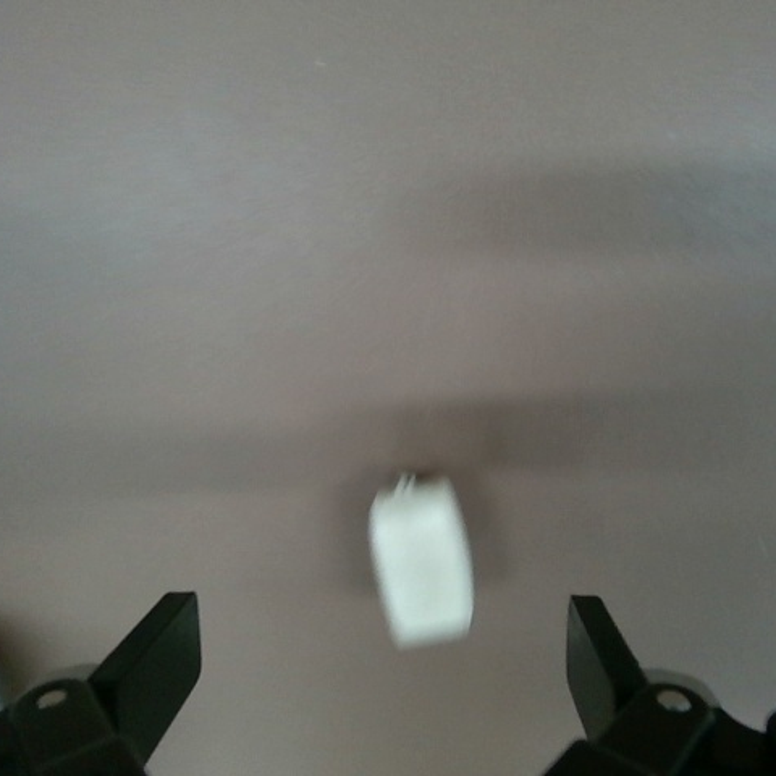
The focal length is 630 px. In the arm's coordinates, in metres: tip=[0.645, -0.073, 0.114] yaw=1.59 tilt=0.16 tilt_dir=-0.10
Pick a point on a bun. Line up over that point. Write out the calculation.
Bun: at (422, 558)
Going straight down, the gripper lands at: (404, 463)
Error right in the picture ≈ 0.008 m
Error up in the picture ≈ -0.030 m
Picture right, in the arm's axes = (cos(yaw), sin(yaw)) = (cos(1.59), sin(1.59)) = (-0.019, 1.000)
Picture up, in the arm's axes = (-sin(yaw), cos(yaw)) = (-1.000, -0.019)
Move = error right * picture right + error up * picture up = 0.008 * (-0.019, 1.000) + (-0.030) * (-1.000, -0.019) = (0.030, 0.009) m
Target = tip + move = (0.645, -0.073) + (0.030, 0.009) = (0.675, -0.064) m
Distance to move = sqrt(0.030^2 + 0.009^2) = 0.031 m
Lined up before moving (within 0.02 m)? 0.031 >= 0.02, so no
